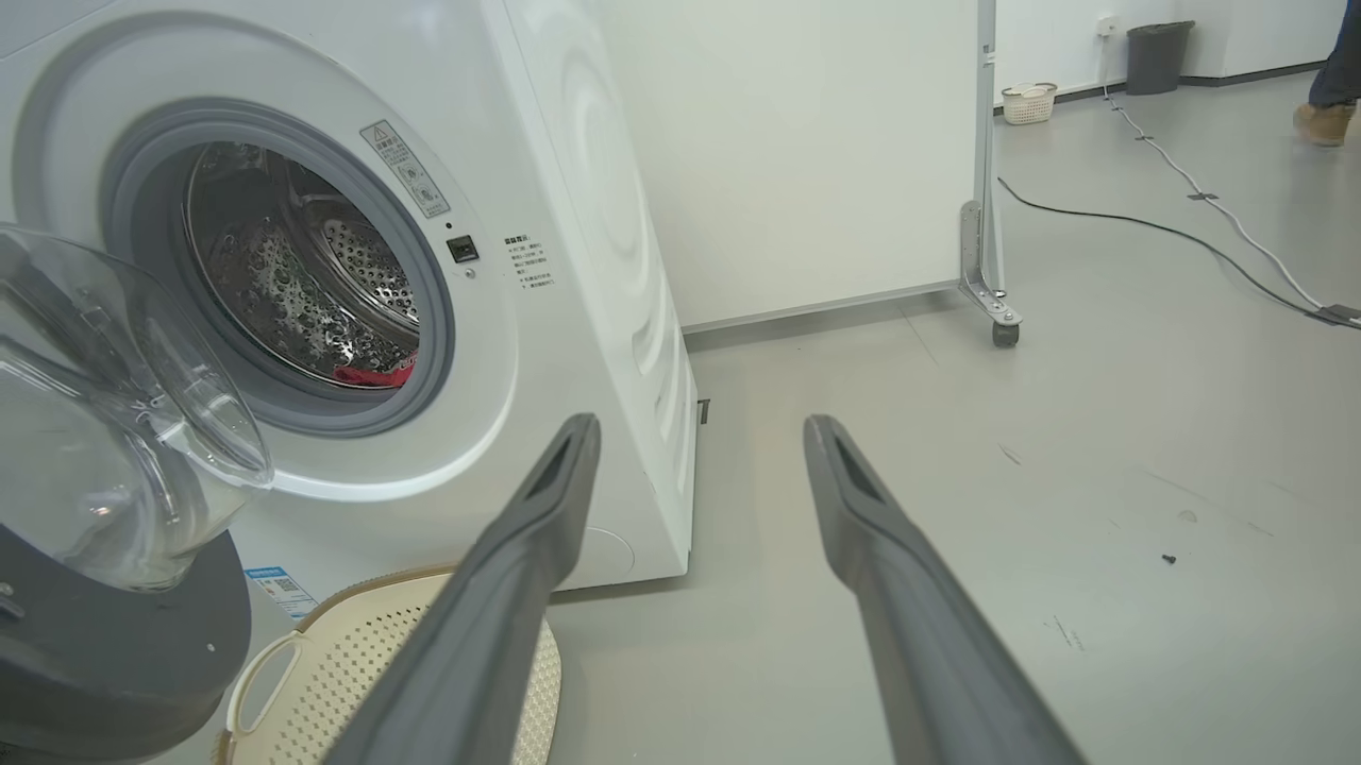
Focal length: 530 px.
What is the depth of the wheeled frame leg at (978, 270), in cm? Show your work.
Real size ~ 25.6 cm
Opposite edges: (960, 219), (1006, 346)
Size in the image = sqrt((1006 - 960)**2 + (346 - 219)**2) = 135 px
Distance from the camera = focal length * real size / size in the image = 530 * 25.6 / 135 = 100.5 cm
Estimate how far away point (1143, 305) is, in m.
0.949
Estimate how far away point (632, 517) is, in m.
0.594
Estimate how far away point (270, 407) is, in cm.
55.1
